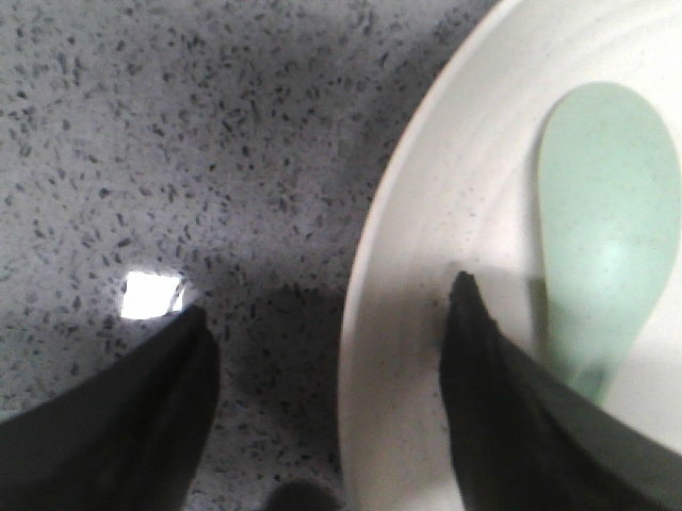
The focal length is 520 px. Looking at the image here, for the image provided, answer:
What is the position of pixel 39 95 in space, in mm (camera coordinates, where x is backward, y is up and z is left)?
(-129, 34, 74)

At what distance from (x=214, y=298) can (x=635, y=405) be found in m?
0.113

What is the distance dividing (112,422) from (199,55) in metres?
0.092

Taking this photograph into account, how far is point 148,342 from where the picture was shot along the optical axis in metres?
0.097

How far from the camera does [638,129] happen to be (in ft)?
0.415

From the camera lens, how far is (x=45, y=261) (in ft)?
0.428

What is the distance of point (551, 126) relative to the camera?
12.7 centimetres

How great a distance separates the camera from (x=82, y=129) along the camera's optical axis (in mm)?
130

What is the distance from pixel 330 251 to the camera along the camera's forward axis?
0.444 feet

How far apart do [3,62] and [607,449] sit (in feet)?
0.490

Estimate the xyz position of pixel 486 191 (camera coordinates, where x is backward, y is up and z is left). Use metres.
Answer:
(-0.131, 0.010, -0.036)

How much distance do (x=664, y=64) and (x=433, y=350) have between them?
0.302ft

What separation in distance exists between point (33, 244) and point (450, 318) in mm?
103

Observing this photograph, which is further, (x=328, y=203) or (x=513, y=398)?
(x=328, y=203)

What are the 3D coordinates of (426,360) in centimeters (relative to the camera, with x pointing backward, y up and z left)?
(-13.1, -3.2, -2.1)

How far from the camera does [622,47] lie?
12.9 cm

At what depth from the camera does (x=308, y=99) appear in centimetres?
13.4

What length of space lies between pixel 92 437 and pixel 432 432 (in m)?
0.087

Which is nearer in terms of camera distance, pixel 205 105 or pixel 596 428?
pixel 596 428

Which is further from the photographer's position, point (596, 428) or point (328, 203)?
point (328, 203)

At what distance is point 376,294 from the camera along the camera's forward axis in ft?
0.373
